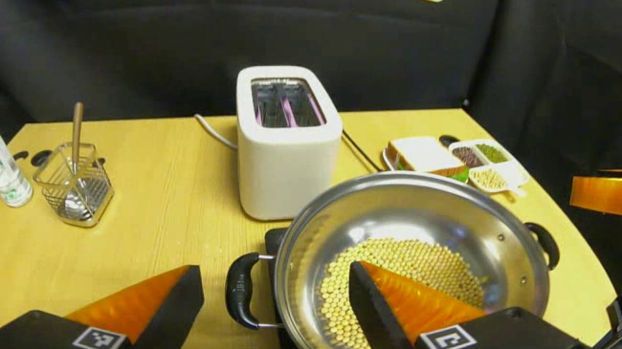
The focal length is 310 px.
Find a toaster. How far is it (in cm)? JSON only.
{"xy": [286, 144], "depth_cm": 32.9}
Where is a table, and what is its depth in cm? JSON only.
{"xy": [142, 229], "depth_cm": 38.7}
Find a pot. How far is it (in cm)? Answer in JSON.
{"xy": [409, 257], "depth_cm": 28.7}
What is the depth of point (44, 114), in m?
0.668
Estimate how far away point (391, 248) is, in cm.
30.0
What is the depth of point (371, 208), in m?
0.314
